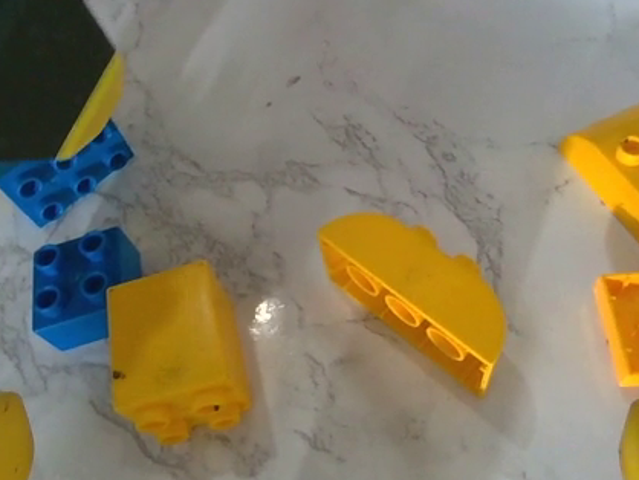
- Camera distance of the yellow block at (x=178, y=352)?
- 17.1 cm
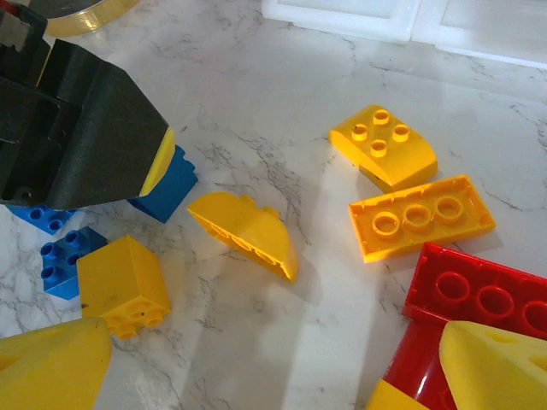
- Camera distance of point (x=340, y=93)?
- 24.3 cm
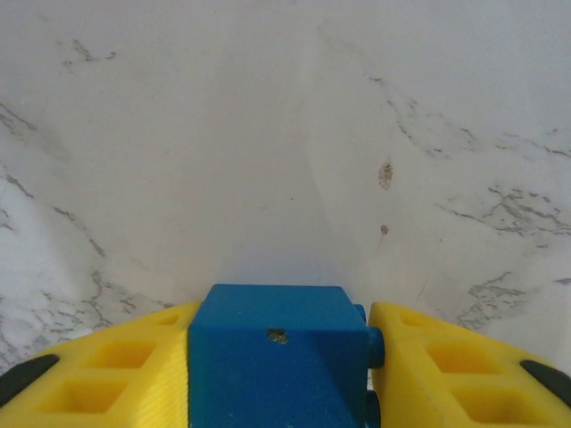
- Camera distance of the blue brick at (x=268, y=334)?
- 7.5 cm
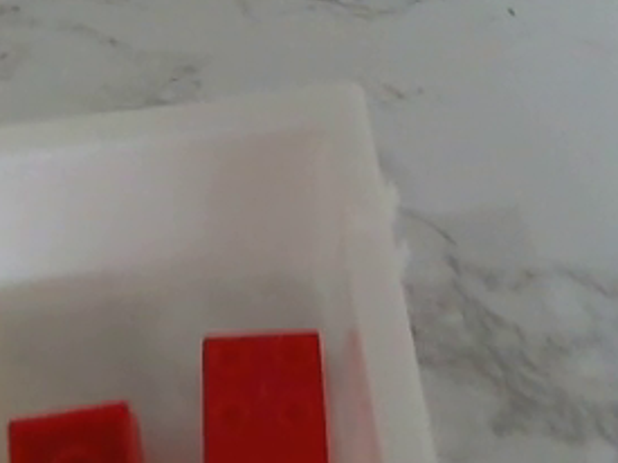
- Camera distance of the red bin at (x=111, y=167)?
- 20.8 cm
